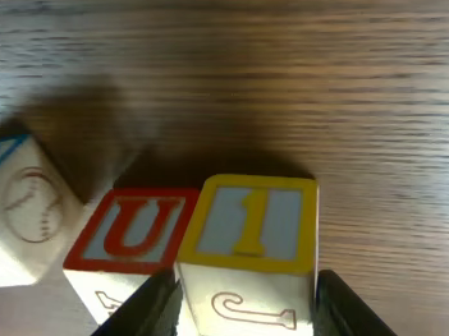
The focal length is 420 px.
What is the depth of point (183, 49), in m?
0.094
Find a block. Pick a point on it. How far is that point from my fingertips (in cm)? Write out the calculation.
Where the fingertips would meet: at (242, 290), depth ≈ 9.5 cm
Block: at (126, 247), depth ≈ 10.3 cm
Forward = object depth - fingertip depth = 10.3 - 9.5 = 0.8 cm
Right of the fingertips ≈ -2.9 cm
Down from the fingertips ≈ -0.8 cm
Total distance = √(forward² + right² + down²) = √(0.8² + (-2.9)² + (-0.8)²) = 3.1 cm
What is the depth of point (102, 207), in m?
0.116
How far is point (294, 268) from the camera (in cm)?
8.6
